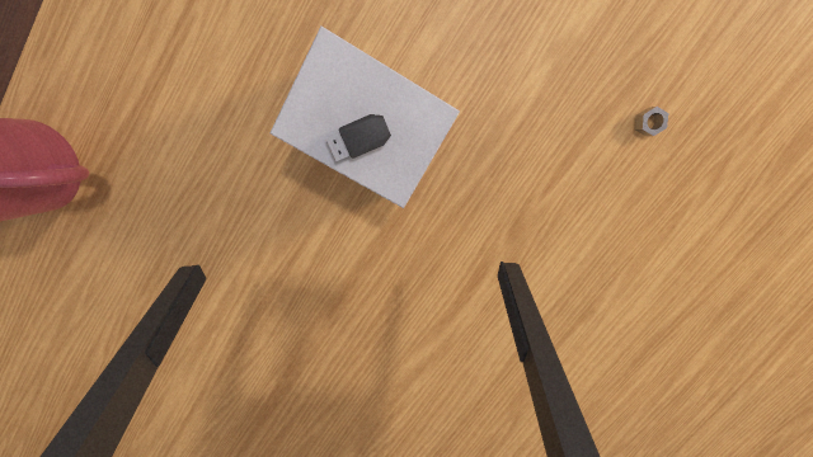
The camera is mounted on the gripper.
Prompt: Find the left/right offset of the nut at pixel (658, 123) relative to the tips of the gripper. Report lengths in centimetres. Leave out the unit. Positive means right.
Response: 21.9

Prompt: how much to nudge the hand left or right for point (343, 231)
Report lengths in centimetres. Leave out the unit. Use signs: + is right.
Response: -3.2

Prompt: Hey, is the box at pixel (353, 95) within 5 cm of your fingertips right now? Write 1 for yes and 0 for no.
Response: 0

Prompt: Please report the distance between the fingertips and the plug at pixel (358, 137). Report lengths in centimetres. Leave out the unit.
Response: 10.0

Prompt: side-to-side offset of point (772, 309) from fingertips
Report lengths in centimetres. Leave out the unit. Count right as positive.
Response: 35.4

